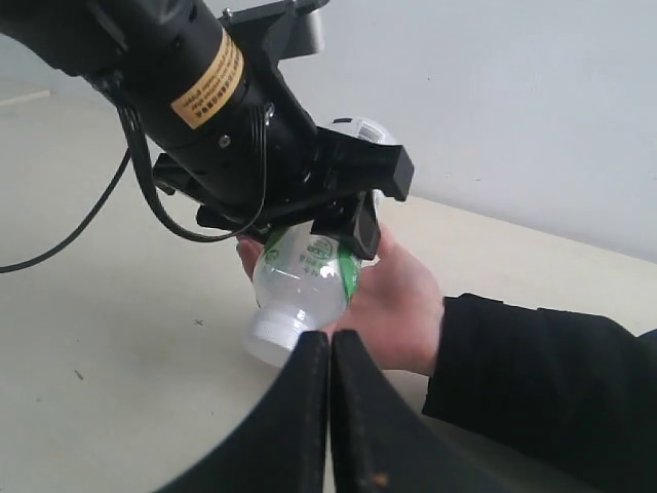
- In terms of distance to the camera, which is greater: the pale wall at pixel <533, 102> or the spot at pixel <383, 323>?
- The farther one is the pale wall at pixel <533, 102>.
- How far is the bottle at pixel <302, 280> from me, looking through this camera (mm)? Roughly is fine.
- Approximately 268mm.
- Please tell me the depth of the spot at pixel <539, 67> as seen from the camera. Give it in mm. Roughly is fine.
- The camera is 602mm from the spot at pixel <539, 67>.
- whether the spot at pixel <469, 135> is farther from the viewer than the spot at pixel <573, 427>
Answer yes or no.
- yes
- Can you tell me which is farther away, the spot at pixel <512, 143> or the spot at pixel <373, 308>?
- The spot at pixel <512, 143> is further.
- What's the straight distance from the spot at pixel <469, 135> over to the spot at pixel <373, 308> (mm)? Roughly is fine.
- Just about 404mm.
